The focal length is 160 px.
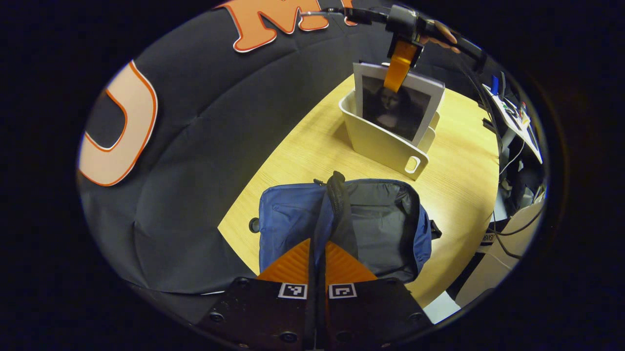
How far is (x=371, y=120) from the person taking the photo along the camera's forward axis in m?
0.33

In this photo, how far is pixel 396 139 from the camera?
10.93 inches

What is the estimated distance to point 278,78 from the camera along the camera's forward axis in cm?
34.9

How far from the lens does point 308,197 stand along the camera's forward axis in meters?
0.34

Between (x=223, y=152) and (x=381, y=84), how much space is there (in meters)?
0.41

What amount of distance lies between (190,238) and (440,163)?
33.16 inches

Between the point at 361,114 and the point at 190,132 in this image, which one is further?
the point at 361,114

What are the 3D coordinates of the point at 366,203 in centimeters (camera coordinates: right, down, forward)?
(12.2, 6.0, 32.3)

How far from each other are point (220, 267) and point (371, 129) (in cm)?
72.0

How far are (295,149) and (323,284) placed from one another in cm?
50.3

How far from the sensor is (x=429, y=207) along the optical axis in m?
0.33

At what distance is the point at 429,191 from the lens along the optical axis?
1.124 feet

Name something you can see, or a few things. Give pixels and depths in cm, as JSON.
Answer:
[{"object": "portrait cover", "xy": [398, 109], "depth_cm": 24.6}, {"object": "wooden table", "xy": [302, 141], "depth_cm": 54.1}, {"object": "cream bookshelf", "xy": [380, 144], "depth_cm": 33.5}, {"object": "blue schoolbag", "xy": [380, 228], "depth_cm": 30.3}]

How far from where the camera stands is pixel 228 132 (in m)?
0.34

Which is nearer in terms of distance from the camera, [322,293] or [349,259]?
[322,293]

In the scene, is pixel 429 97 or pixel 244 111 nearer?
pixel 429 97

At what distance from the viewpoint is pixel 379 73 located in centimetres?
19.0

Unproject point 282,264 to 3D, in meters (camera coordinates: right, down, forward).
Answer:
(-0.020, 0.070, 0.095)
